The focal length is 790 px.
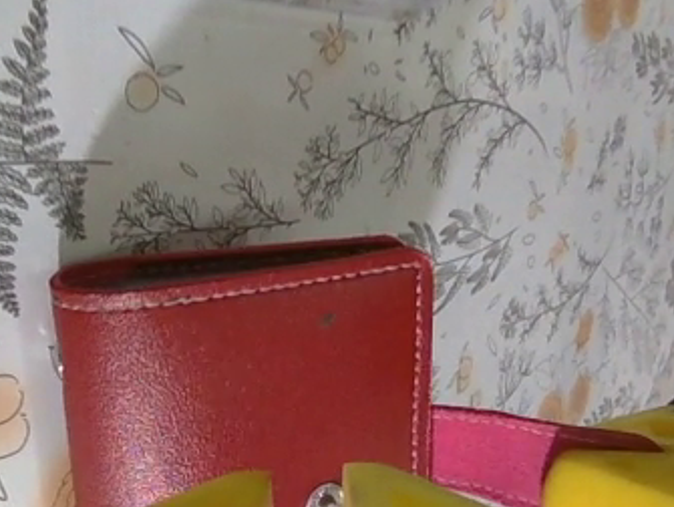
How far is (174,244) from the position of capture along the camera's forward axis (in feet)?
0.569

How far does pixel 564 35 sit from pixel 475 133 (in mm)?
81

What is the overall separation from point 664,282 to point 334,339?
1.376ft

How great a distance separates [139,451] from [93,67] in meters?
0.074

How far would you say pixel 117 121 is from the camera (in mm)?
155

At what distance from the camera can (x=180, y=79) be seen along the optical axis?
0.546 feet

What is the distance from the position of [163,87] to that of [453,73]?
0.123m

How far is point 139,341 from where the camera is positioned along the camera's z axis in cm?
14.1

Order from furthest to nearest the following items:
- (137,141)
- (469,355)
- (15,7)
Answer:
(469,355) > (137,141) > (15,7)

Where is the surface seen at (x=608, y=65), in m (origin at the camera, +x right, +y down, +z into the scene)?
(0.128, -0.089, 0.372)

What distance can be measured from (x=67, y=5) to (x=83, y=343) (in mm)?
63

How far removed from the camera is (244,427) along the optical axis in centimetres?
15.4

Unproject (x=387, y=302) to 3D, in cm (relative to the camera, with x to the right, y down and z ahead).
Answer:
(1.0, 1.0, 15.9)

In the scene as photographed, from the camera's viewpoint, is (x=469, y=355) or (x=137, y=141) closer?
(x=137, y=141)

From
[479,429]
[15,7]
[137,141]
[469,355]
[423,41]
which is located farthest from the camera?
[469,355]

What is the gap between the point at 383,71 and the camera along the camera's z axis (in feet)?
0.742

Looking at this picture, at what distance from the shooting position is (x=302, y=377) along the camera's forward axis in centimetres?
15.5

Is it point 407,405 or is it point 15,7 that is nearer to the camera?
point 15,7

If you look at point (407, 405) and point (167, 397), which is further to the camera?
point (407, 405)

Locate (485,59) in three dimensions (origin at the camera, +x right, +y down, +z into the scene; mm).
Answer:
(52, -68, 274)

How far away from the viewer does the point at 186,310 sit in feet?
0.468

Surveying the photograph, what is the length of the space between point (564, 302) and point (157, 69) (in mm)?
268

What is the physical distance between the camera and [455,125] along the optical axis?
26.5 centimetres
